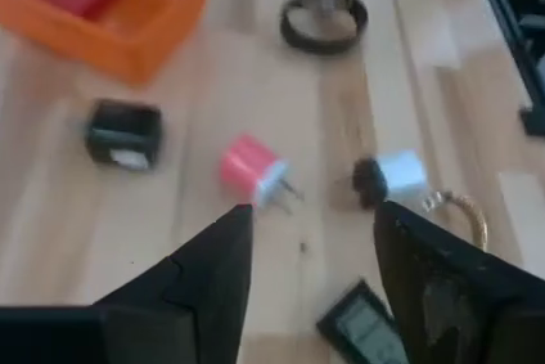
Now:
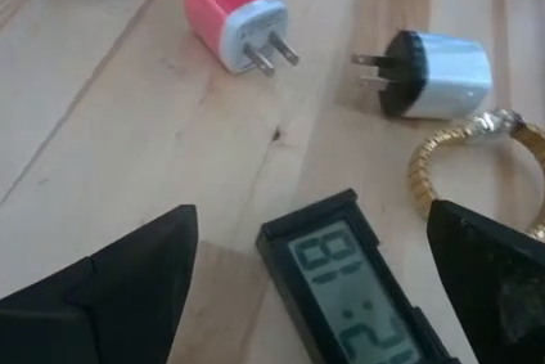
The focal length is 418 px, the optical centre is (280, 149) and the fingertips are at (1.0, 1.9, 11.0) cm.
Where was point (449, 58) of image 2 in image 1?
[398, 171]
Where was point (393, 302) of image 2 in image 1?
[404, 340]
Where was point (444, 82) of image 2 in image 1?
[399, 188]
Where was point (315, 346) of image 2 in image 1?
out of view
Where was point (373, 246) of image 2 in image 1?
[383, 309]
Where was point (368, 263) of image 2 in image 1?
[384, 320]
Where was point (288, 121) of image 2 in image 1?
[307, 236]
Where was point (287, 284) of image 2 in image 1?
[341, 345]
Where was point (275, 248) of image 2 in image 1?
[327, 324]
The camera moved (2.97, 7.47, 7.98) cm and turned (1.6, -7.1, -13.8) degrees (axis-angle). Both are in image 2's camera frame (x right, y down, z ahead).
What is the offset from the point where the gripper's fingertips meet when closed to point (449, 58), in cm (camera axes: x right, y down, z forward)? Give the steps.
Match in image 1: (398, 171)
Lens distortion: small
Corrected for the turn = (398, 171) rotated by (-1.6, 7.1, 13.8) degrees = (446, 219)
Parallax in y = 219 - 58 = 161 px
Pixels from centre = 219 - 149 = 70 px
Depth = (focal length × move down - pixels from centre × move ahead) / parallax = (418 × 7.47 - 70 × 7.98) / 161 = (3122.46 - 558.6) / 161 = 2563.86 / 161 = 15.9 cm
Right of the camera = (x - centre x) × depth / focal length = (449 - 280) × 15.9 / 418 = 6.4 cm
Down from the camera = (y - centre y) × depth / focal length = (58 - 149) × 15.9 / 418 = -3.5 cm
From the fingertips = (right, down, depth) - fingertips = (6.4, -3.5, 15.9) - (1.0, 1.9, 11.0) = (5.4, -5.4, 4.9) cm
If I closed now, would that point be between the fingertips? no
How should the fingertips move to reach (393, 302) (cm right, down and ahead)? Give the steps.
Match in image 1: (404, 340)
Lens distortion: small
Corrected for the turn = (404, 340) rotated by (-1.6, 7.1, 13.8) degrees = (410, 394)
Parallax in y = 394 - 302 = 92 px
Pixels from centre = 394 - 149 = 245 px
Depth = (focal length × move down - pixels from centre × move ahead) / parallax = (418 × 7.47 - 245 × 7.98) / 92 = (3122.46 - 1955.1) / 92 = 1167.36 / 92 = 12.7 cm
Right of the camera = (x - centre x) × depth / focal length = (393 - 280) × 12.7 / 418 = 3.4 cm
Down from the camera = (y - centre y) × depth / focal length = (302 - 149) × 12.7 / 418 = 4.6 cm
From the fingertips = (right, down, depth) - fingertips = (3.4, 4.6, 12.7) - (1.0, 1.9, 11.0) = (2.4, 2.7, 1.7) cm
If I closed now, would that point be between the fingertips? no
